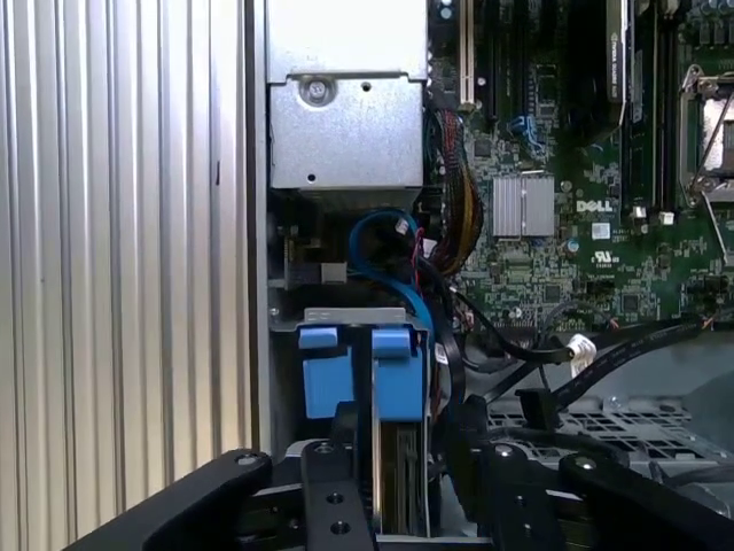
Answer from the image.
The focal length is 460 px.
From the viewpoint of this photo, the spot at (259, 139) is 18 centimetres away.
Looking through the camera, the motherboard at (572, 218) is about 33 centimetres away.
The spot at (366, 342) is at a depth of 20 centimetres.
Comparing the disk at (401, 470) with the perforated grey cage at (619, 418), the nearer to the camera is the disk.
